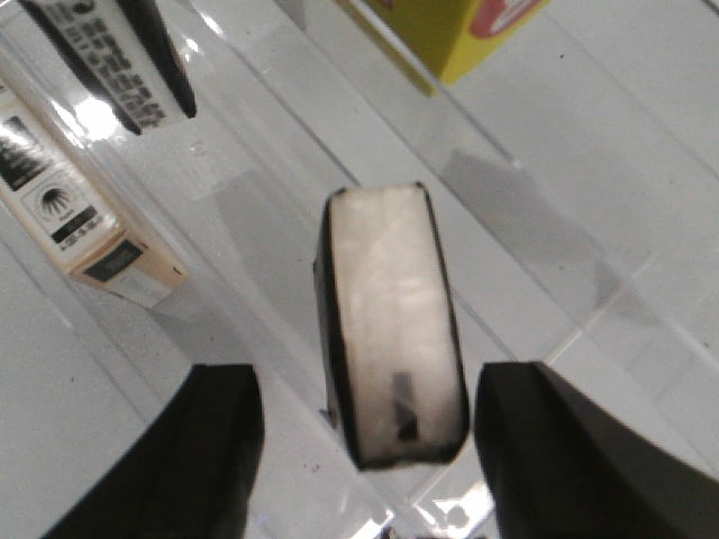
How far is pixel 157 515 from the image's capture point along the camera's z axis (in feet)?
0.249

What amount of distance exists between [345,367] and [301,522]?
0.165 meters

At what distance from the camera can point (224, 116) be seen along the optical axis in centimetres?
27.7

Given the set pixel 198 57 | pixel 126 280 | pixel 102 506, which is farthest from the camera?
pixel 198 57

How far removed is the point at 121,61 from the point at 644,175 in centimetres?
25.9

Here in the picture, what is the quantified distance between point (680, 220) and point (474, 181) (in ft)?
0.362

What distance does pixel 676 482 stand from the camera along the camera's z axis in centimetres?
7.5

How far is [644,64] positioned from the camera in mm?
309

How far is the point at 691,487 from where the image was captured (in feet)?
0.241

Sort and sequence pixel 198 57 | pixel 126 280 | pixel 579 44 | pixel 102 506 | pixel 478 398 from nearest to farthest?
pixel 102 506 → pixel 478 398 → pixel 126 280 → pixel 198 57 → pixel 579 44

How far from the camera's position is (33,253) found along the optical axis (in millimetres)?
256

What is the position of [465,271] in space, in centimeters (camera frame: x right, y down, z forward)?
(5.4, 0.7, 27.4)

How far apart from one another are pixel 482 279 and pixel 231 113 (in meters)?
0.150

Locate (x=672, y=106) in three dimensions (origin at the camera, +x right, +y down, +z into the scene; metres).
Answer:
(0.173, -0.082, 0.305)

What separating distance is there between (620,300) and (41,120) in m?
0.262

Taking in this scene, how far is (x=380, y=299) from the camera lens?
0.112 metres

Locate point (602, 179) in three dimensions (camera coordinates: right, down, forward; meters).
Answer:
(0.129, -0.041, 0.292)

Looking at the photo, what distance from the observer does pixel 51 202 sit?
0.575 ft

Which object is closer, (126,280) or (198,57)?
(126,280)

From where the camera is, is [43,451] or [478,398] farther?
[43,451]

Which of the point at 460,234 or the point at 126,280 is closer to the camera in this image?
the point at 126,280

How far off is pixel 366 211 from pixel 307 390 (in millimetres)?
158

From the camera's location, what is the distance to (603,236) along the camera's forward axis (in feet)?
0.935
